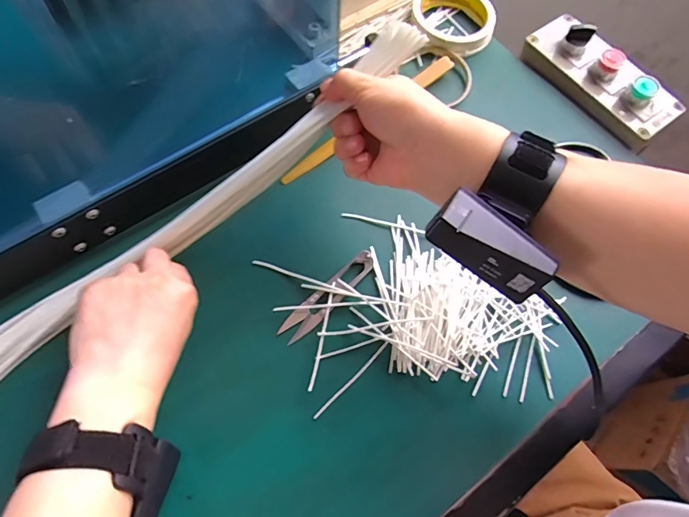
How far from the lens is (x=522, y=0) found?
1203 millimetres

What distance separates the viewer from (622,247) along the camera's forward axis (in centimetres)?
23.3

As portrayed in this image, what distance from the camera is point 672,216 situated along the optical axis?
22.2 cm

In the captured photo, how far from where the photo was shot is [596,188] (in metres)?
0.23

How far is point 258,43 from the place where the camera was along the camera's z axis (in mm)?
478

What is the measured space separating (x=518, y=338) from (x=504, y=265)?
163 mm

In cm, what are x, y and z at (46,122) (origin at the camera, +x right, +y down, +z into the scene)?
(-24.0, -10.9, 36.4)

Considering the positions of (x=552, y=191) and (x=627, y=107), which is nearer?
(x=552, y=191)

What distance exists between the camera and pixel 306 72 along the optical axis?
1.308ft

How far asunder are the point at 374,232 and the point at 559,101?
0.897 feet

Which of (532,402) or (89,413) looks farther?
(532,402)

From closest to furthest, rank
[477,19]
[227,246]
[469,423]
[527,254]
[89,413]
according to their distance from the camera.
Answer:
1. [527,254]
2. [89,413]
3. [469,423]
4. [227,246]
5. [477,19]

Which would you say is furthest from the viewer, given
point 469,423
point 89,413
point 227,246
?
point 227,246

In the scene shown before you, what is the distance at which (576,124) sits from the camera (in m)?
0.48

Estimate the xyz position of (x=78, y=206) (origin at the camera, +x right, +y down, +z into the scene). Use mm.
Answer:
(-204, -40, 347)

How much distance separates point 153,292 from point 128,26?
34.8cm

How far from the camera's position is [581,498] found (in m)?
0.48

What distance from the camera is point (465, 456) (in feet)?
1.15

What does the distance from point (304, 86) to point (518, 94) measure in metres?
0.27

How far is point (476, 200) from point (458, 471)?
0.774 ft

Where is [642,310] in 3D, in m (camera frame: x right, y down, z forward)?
(0.175, 0.030, 0.252)

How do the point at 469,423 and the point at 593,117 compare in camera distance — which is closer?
the point at 469,423

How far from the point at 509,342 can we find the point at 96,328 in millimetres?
310
